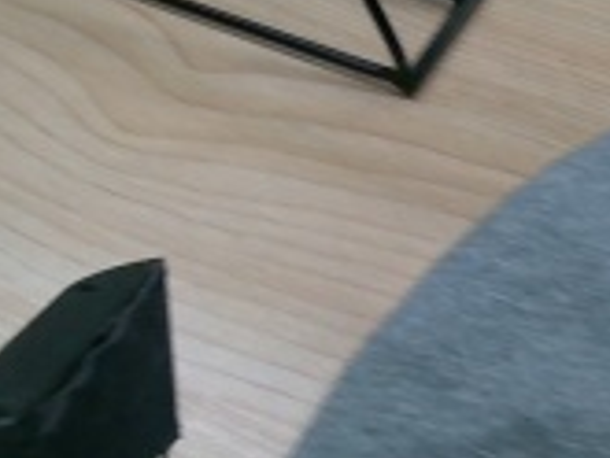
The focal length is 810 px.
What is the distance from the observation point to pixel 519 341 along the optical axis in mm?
148

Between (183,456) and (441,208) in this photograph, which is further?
(441,208)

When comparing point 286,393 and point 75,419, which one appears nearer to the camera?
point 75,419

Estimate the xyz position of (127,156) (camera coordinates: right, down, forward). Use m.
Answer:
(-0.041, -0.017, 0.195)

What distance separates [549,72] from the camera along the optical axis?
0.193m

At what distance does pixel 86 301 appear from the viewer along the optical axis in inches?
3.39

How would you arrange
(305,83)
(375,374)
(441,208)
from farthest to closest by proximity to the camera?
(305,83), (441,208), (375,374)

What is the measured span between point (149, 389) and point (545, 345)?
85mm

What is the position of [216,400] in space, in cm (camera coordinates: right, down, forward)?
(-1.7, 3.3, 15.6)

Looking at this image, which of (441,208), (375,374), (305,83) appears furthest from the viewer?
(305,83)

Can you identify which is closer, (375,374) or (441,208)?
(375,374)

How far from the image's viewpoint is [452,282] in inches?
6.13

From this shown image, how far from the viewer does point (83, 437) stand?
0.073 metres

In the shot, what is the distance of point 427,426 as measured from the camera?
141mm

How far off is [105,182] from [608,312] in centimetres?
11.5

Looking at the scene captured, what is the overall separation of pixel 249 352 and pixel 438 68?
8.7 centimetres

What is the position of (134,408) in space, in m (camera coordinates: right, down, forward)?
(-0.017, 0.019, 0.085)

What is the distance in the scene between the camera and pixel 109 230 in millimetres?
183

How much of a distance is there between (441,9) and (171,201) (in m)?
0.087

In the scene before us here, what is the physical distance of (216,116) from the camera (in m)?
0.199

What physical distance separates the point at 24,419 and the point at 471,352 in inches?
3.89

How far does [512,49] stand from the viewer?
19.9cm

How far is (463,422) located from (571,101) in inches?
3.43
